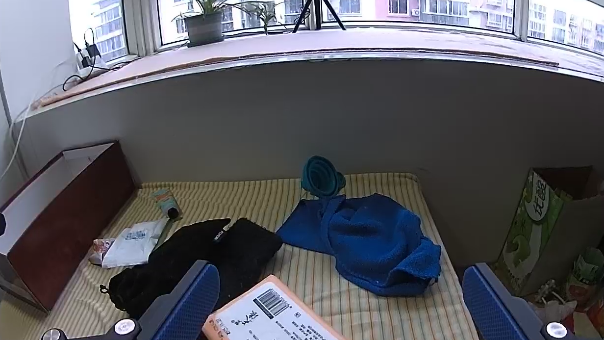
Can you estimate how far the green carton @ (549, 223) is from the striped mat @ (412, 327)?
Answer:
36 cm
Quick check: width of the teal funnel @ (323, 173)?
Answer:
7 cm
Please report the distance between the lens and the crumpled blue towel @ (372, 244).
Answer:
33 cm
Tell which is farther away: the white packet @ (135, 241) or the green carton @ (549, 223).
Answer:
the green carton
